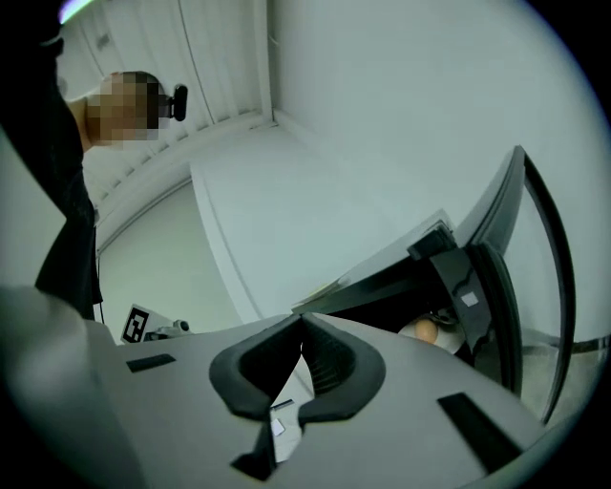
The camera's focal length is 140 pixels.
sensor-to-point column 338, row 247 distance	88 cm
straight-line distance point column 213, row 320 to point column 403, row 225	141 cm
point column 389, row 267 depth estimate	15 cm
point column 261, row 261 camera range	82 cm
farther object (point column 199, row 271 | point column 403, row 225)	Point column 199, row 271
